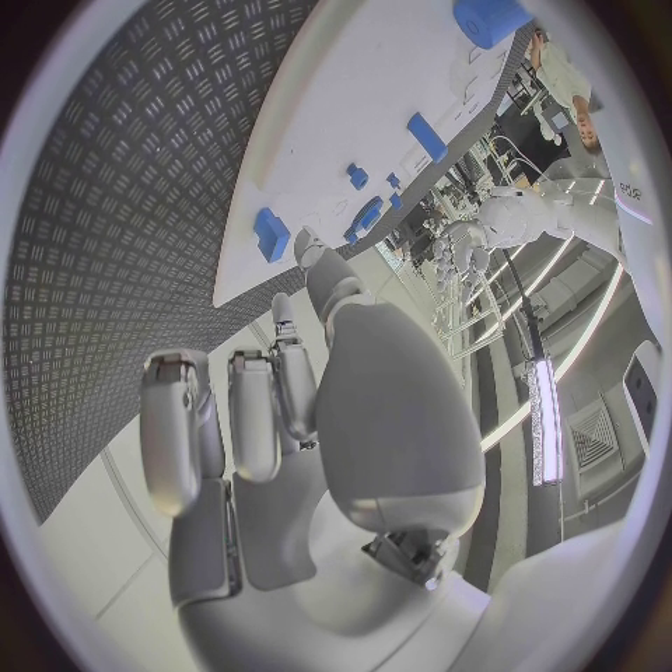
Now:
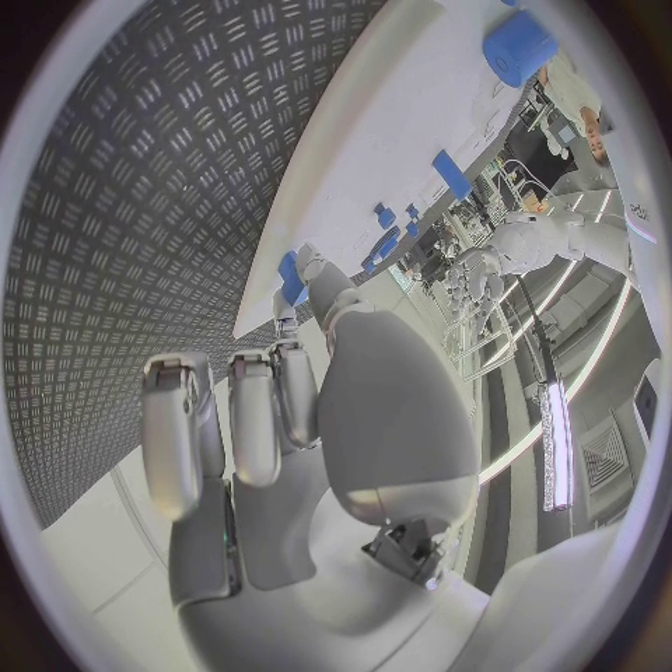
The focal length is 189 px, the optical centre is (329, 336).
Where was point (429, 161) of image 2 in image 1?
[403, 124]
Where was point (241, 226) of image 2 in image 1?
[212, 185]
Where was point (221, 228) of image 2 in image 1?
[193, 188]
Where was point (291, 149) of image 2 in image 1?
[257, 109]
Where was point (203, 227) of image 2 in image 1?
[175, 186]
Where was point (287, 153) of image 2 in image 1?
[253, 113]
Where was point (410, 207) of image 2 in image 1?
[391, 177]
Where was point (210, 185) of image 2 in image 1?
[181, 146]
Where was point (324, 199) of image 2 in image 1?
[288, 154]
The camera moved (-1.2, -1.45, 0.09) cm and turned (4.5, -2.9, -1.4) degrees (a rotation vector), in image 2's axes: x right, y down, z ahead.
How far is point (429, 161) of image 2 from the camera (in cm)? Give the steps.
Match in image 1: (403, 124)
Lens distortion: too large to triangulate
Depth by eye ≈ 11.7 cm
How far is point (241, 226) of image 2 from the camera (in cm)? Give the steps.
Match in image 1: (212, 185)
Lens distortion: too large to triangulate
Depth by eye ≈ 8.6 cm
